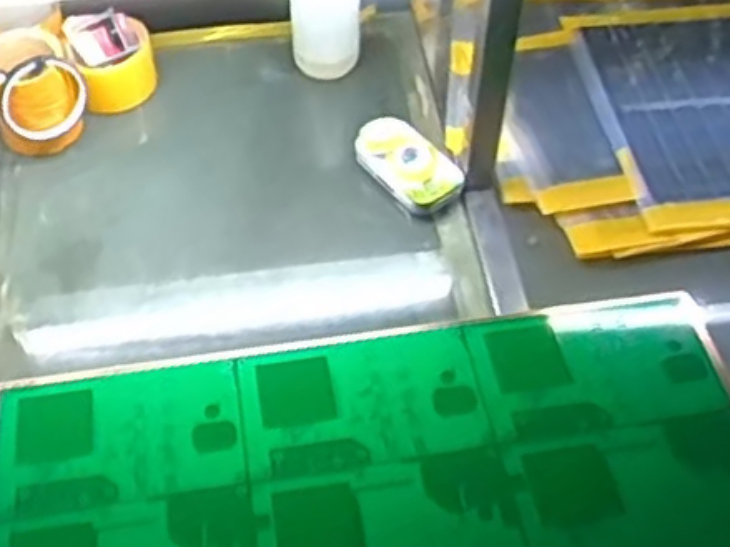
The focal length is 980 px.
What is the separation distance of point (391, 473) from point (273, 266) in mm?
252

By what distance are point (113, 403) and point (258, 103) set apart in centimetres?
42.8

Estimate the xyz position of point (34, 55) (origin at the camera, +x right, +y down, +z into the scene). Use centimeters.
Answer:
(-32.7, -21.5, 94.2)

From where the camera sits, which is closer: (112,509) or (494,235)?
(112,509)

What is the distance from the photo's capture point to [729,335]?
905mm

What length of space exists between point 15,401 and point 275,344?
22.7 centimetres

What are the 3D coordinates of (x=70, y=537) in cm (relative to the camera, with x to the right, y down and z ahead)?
(-22.6, 20.1, 76.5)

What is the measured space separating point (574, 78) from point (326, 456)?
53.2 cm

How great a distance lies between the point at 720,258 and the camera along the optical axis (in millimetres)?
961

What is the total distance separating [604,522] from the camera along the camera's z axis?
0.792m

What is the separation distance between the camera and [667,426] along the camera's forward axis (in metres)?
0.855

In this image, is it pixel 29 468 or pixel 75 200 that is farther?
pixel 75 200

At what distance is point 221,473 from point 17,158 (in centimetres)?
43.5

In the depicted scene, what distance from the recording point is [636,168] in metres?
1.019

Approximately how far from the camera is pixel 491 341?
2.902 ft

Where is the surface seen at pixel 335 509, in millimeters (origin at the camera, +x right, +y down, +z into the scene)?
(-25, 182, 787)

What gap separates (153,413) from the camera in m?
0.827

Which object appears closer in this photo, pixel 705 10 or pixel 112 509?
pixel 112 509

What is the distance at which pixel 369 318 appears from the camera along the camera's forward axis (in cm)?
91.7

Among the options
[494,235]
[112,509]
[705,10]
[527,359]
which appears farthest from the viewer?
[705,10]

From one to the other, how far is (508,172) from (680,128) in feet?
0.685

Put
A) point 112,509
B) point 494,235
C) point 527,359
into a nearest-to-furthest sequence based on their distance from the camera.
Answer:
point 112,509
point 527,359
point 494,235

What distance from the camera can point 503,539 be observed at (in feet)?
2.552
